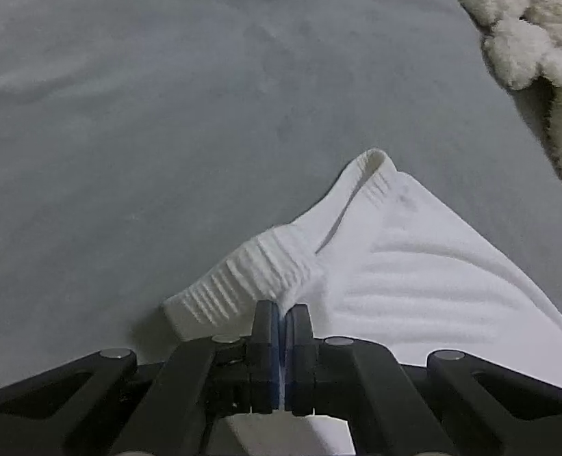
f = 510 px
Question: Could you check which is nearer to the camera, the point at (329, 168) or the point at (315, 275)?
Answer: point at (315, 275)

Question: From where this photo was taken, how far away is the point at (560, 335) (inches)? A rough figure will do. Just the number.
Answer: 15

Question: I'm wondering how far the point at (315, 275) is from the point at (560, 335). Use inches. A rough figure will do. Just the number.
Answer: 12

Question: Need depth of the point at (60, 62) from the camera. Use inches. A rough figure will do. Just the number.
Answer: 9

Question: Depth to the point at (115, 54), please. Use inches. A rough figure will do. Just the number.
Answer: 10

